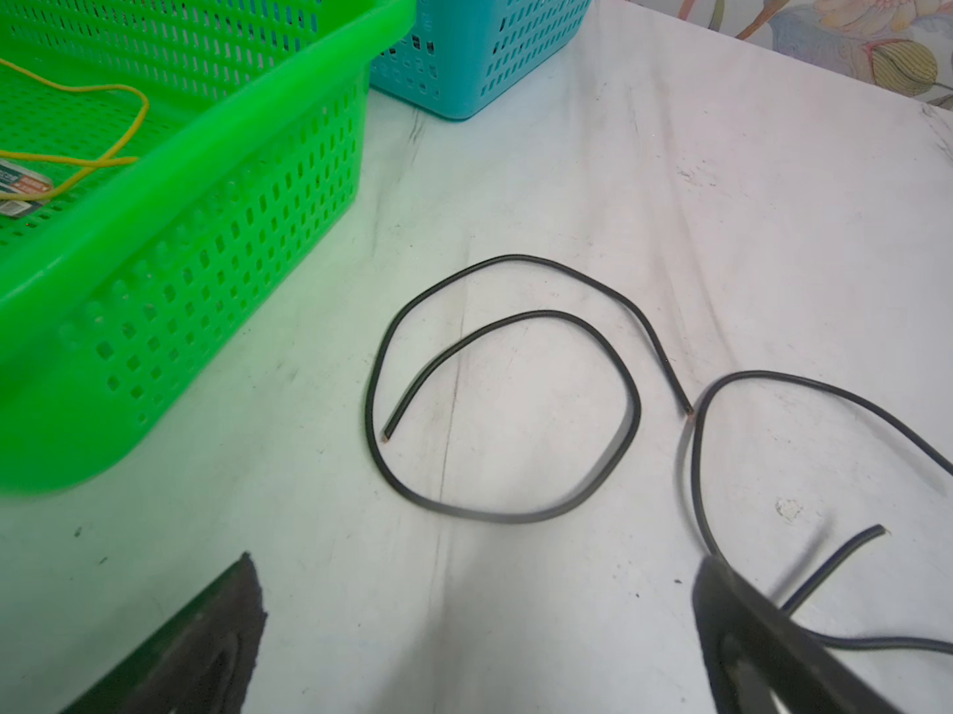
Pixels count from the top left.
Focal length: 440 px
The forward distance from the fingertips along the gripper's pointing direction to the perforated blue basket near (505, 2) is 23.3 centimetres.
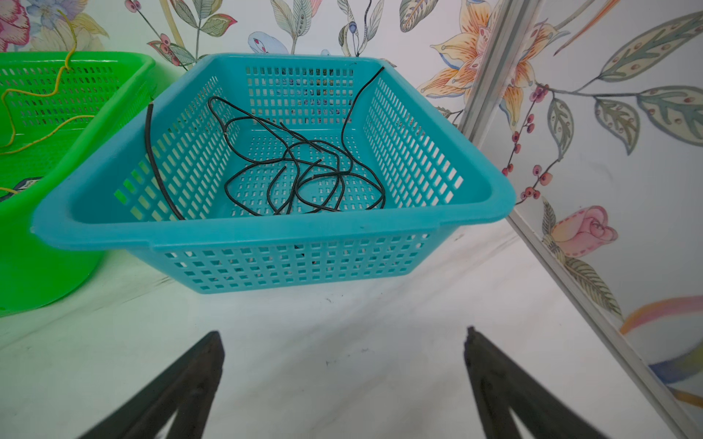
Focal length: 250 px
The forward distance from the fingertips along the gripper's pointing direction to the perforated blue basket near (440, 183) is 13.5 centimetres.
